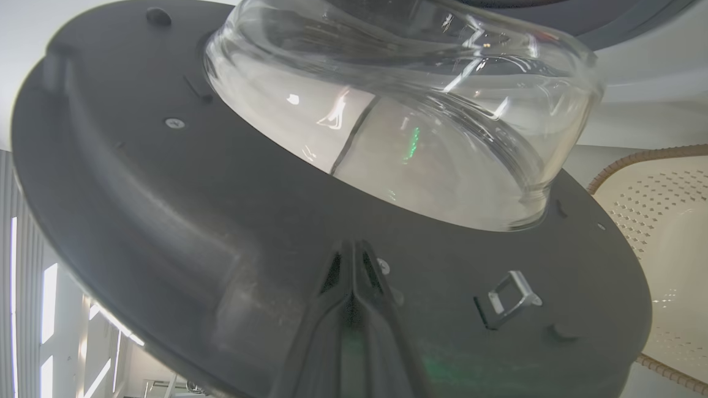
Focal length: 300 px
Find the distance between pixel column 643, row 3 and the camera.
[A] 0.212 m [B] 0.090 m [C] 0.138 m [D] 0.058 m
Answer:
A
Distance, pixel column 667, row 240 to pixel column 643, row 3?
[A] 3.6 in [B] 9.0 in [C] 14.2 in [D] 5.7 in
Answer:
C
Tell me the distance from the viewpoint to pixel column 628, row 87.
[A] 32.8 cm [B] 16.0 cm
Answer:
A
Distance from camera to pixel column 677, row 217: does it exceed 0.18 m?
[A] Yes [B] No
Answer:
A
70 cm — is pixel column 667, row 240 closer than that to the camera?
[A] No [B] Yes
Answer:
B
